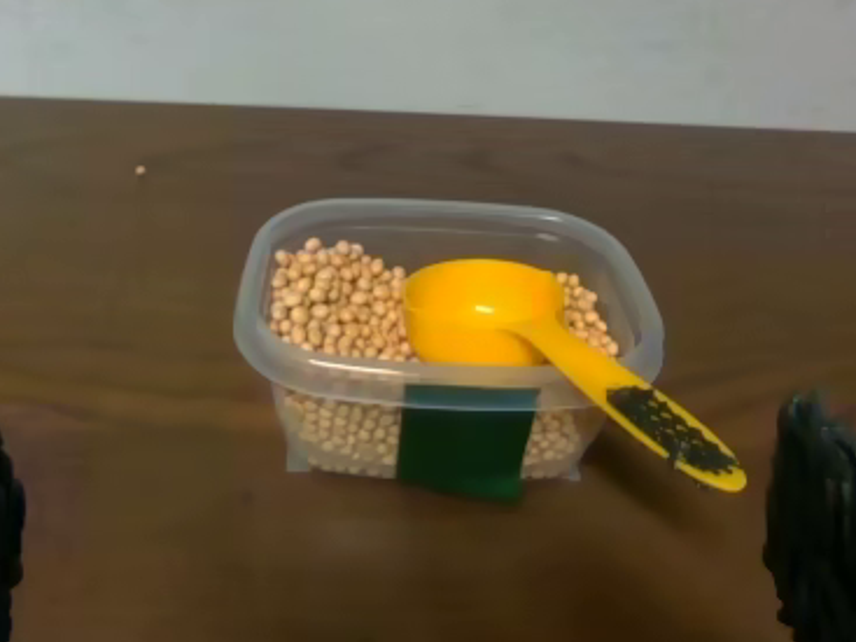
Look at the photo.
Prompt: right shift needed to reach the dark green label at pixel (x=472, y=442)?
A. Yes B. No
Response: A

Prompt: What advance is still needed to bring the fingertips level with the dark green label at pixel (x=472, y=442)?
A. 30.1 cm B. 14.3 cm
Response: B

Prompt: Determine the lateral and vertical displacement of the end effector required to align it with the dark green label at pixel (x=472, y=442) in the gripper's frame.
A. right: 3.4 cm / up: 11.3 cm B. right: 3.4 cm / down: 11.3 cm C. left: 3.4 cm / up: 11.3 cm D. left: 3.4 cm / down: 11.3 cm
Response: B

